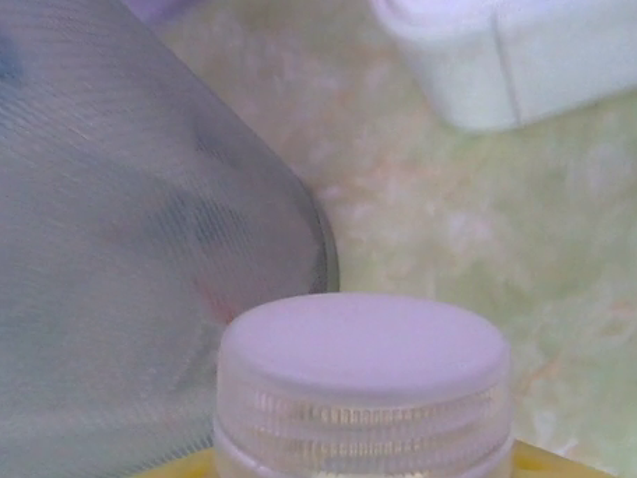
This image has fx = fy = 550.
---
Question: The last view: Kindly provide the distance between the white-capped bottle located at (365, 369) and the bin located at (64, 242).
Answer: 132 mm

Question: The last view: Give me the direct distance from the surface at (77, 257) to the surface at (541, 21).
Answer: 205 mm

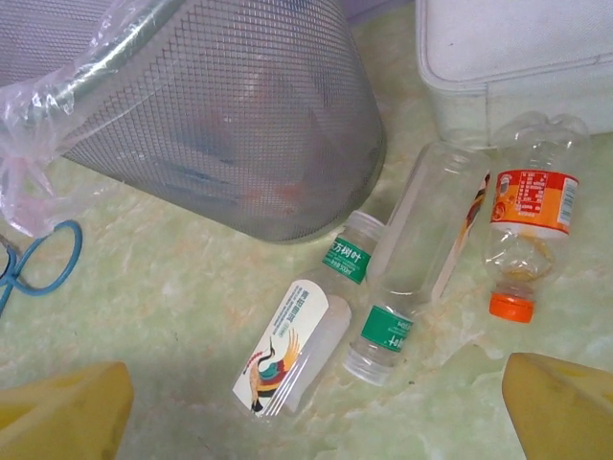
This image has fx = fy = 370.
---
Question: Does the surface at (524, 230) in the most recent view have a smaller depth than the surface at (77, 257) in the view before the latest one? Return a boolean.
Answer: False

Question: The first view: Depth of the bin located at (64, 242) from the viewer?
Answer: 166 mm

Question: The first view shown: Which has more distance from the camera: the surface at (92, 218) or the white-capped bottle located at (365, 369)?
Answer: The surface at (92, 218)

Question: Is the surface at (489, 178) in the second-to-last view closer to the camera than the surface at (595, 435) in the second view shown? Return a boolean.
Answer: False

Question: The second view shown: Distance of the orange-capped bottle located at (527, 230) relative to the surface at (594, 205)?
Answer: 87 mm

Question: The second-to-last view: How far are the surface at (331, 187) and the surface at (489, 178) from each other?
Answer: 99 mm

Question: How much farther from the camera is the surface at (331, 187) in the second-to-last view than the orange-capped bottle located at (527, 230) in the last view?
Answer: 82 mm

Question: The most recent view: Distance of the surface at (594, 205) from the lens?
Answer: 303 mm

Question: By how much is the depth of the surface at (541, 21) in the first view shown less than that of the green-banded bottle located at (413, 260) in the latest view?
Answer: 73 mm

